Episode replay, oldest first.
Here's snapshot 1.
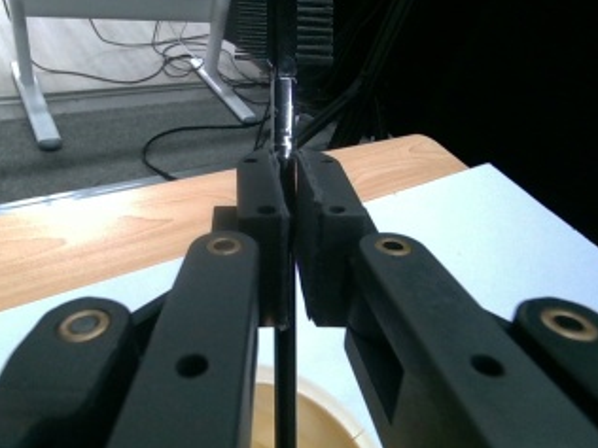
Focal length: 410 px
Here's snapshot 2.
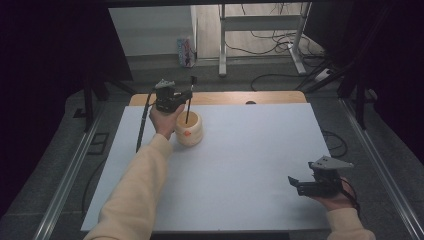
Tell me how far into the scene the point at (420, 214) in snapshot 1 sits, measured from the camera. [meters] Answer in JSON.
{"answer_m": 0.43}
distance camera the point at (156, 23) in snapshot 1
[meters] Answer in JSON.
{"answer_m": 2.05}
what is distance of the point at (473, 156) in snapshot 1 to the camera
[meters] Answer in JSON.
{"answer_m": 1.30}
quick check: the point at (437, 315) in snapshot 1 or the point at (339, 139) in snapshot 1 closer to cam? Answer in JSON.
{"answer": "point at (437, 315) in snapshot 1"}
